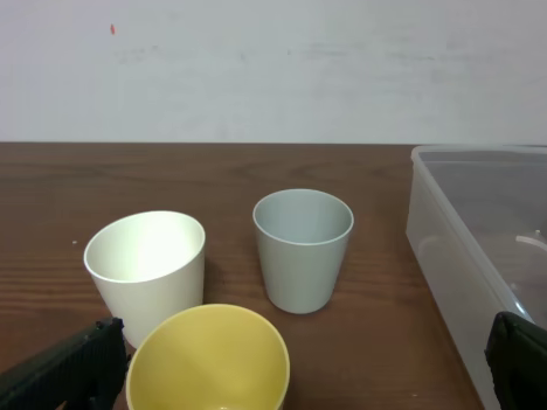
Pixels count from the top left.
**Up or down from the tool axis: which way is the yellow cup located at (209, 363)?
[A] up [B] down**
B

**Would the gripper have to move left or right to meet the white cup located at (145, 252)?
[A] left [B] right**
A

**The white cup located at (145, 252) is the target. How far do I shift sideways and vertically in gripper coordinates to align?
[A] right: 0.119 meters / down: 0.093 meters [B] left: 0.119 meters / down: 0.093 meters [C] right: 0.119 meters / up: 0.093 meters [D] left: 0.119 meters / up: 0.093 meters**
B

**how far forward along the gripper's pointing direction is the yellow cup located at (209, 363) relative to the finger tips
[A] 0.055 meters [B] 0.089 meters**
B

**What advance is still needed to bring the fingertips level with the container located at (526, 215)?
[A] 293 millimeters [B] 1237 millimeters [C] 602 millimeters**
A

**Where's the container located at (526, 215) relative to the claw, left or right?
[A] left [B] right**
B

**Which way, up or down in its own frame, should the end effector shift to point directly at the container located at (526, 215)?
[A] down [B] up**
A

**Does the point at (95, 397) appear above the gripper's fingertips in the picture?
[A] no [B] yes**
A

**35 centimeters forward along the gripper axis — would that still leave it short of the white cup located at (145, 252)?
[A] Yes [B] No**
B

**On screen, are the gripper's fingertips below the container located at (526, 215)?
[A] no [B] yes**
B

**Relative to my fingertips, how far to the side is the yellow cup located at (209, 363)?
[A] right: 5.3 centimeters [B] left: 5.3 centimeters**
B

